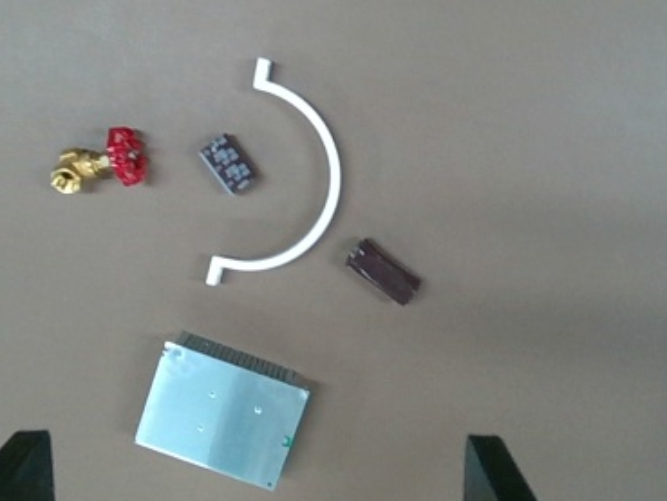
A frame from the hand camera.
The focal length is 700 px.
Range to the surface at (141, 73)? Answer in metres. It's 0.593 metres away.
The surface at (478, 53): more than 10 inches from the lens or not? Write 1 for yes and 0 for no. 1
